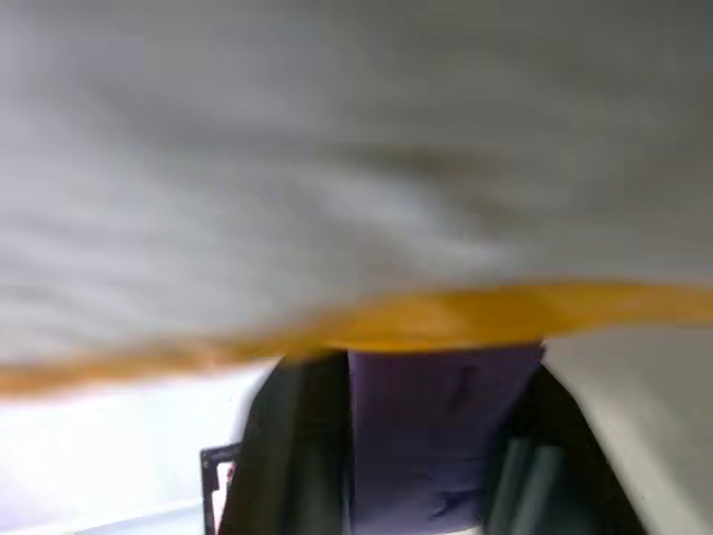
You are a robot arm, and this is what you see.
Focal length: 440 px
Question: does the spot at (469, 421) sit further than 9.5 cm away from the lens
Answer: No.

Question: From this vantage point, how far off is the spot at (389, 492)? Reply in plain English.
Answer: The distance between the lens and the spot at (389, 492) is 7.0 cm.

Question: The spot at (373, 499) and the spot at (469, 421): distance? Reply in plain English.
Answer: Between the spot at (373, 499) and the spot at (469, 421), the distance is 2.2 cm.

Question: the camera and the spot at (497, 460) less than 3 cm apart?
Answer: No.

Question: So how far away from us is the spot at (409, 483) in this picture? Reply in plain English.
Answer: The range from the camera to the spot at (409, 483) is 6.9 cm.

